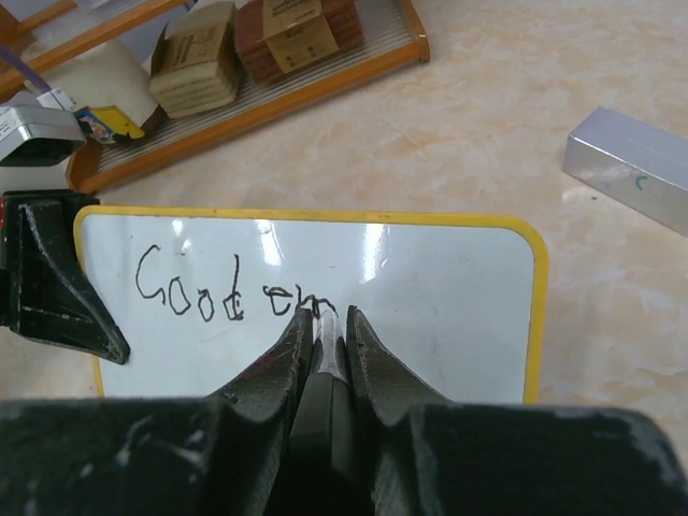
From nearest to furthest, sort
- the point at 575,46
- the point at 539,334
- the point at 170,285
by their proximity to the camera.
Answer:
the point at 539,334 → the point at 170,285 → the point at 575,46

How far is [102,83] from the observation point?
19.88 inches

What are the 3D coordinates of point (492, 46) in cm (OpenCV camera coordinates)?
(16.4, -23.8, 46.2)

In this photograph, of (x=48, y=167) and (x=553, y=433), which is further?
(x=48, y=167)

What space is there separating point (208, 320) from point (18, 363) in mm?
360

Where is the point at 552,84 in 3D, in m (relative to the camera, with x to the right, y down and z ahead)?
(0.204, -0.174, 0.410)

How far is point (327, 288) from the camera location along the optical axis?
22.3 cm

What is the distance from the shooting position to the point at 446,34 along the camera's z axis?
496 mm

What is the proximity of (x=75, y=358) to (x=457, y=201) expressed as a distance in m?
0.425

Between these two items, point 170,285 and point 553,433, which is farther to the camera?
point 170,285

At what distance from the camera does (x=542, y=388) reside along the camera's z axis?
286 mm

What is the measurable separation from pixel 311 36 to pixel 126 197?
0.314 meters

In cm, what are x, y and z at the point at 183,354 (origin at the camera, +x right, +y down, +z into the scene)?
(-10.5, 6.1, 27.5)

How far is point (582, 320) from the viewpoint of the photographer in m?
0.298

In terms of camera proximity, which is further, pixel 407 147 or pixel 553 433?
pixel 407 147

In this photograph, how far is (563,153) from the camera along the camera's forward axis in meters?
0.368

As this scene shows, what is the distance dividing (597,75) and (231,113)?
1.334ft

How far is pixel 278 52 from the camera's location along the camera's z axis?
49.7 centimetres

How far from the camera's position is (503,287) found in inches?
7.39

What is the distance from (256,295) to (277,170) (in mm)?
270

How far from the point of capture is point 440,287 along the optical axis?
198mm

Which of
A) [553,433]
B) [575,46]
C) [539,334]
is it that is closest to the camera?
[553,433]

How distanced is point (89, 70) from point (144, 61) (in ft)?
0.313
